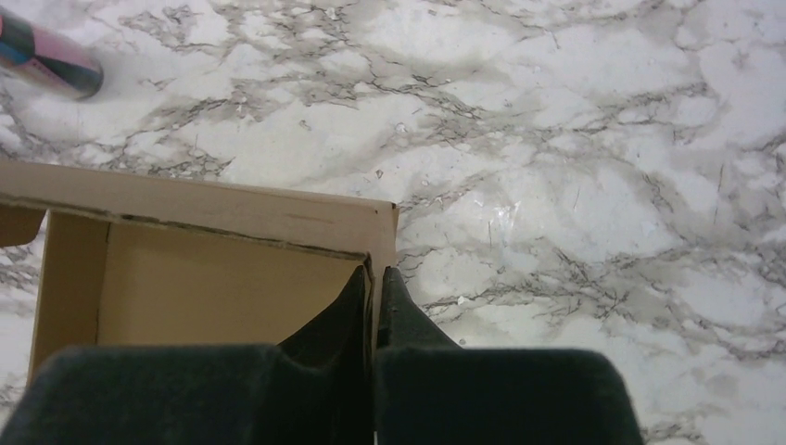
> What is the depth gap between the gripper fingertips and the dark-tipped cylinder, along the approach direction only, in cm?
21.0 cm
> Work out how far left or right the dark-tipped cylinder is from the claw. Answer in cm.
26.2 cm to the left
